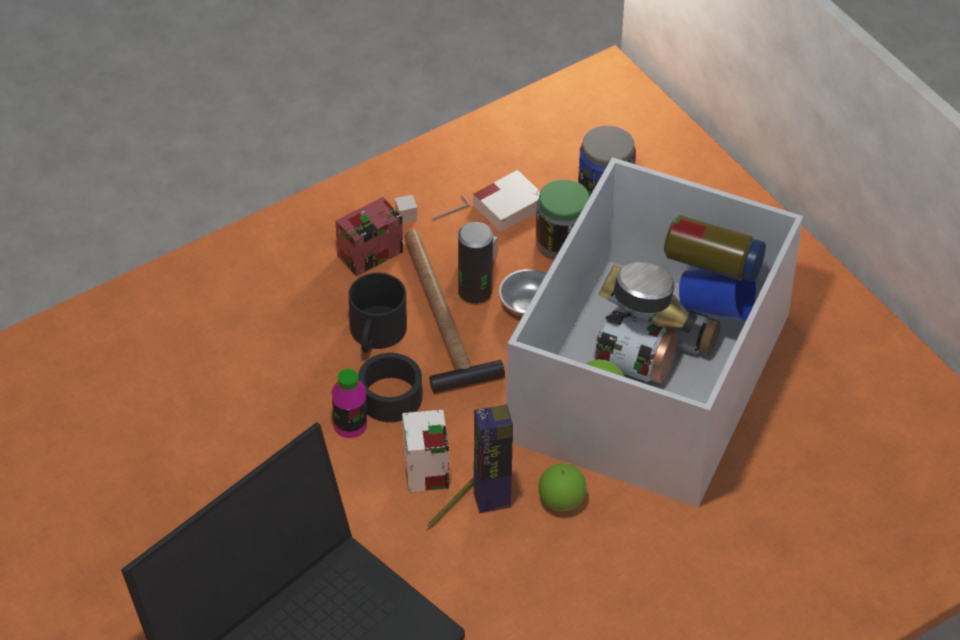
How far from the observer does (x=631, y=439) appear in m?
3.587

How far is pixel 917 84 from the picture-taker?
11.889 feet

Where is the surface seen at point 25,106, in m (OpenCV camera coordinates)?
(-0.958, -0.450, 5.352)

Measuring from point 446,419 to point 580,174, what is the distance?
1.596 ft

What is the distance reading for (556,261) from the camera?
365.0cm

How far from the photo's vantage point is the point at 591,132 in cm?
395.3

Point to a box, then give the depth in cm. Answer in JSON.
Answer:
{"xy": [493, 458], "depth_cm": 353.6}

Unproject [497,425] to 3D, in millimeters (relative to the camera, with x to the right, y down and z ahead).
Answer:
(24, 145, 3487)

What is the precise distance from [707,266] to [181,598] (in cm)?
91.3

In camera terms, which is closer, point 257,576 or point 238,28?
point 257,576

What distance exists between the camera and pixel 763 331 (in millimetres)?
3698

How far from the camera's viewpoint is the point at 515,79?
541.8 centimetres

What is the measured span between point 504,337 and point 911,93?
2.332ft

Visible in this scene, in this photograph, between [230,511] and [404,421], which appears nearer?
[230,511]

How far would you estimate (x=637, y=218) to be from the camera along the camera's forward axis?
3850 mm

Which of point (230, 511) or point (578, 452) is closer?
point (230, 511)

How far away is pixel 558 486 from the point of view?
11.763 ft

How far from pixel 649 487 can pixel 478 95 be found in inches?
74.54

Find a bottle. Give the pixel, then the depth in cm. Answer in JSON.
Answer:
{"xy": [349, 405], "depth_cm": 365.8}
